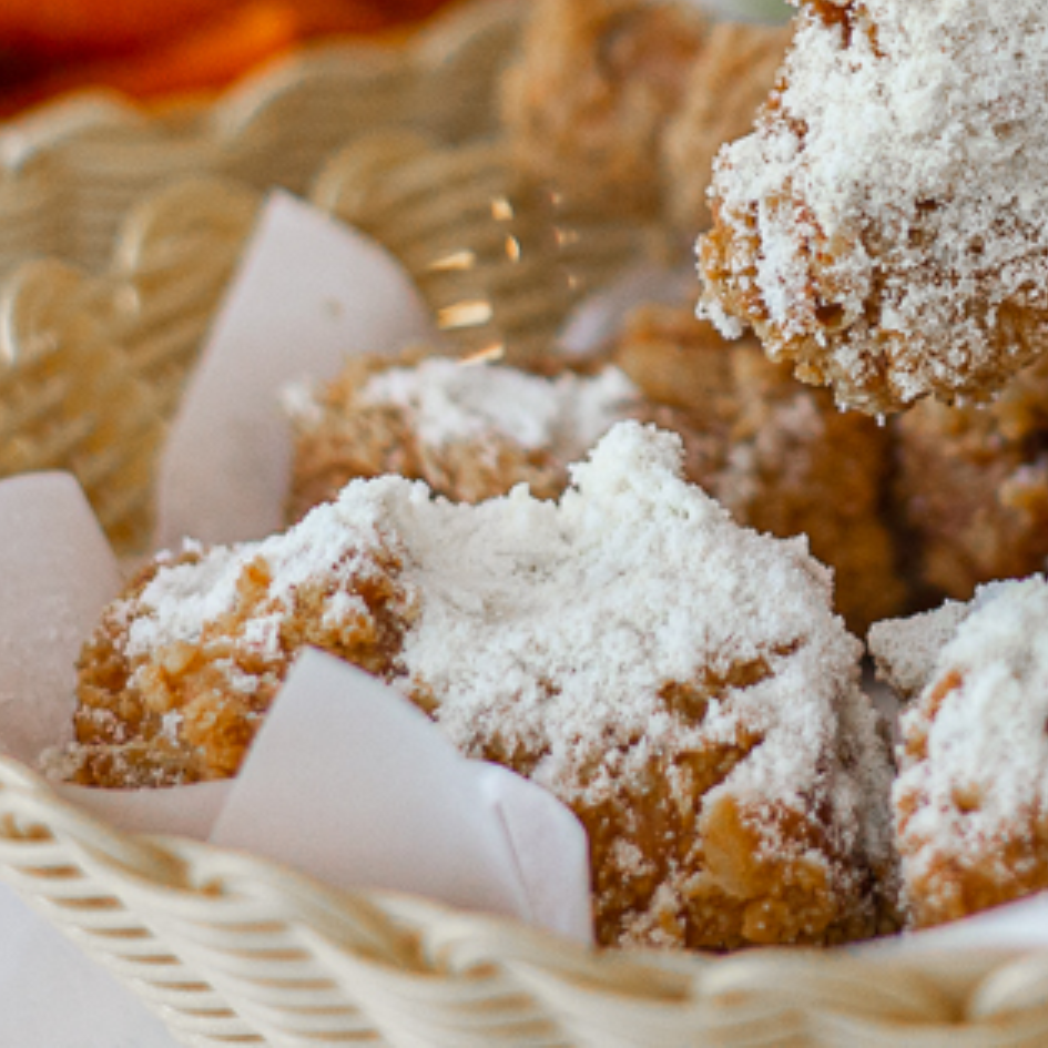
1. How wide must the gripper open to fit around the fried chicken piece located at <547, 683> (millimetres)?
51mm
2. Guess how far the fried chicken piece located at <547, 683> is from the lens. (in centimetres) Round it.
42cm
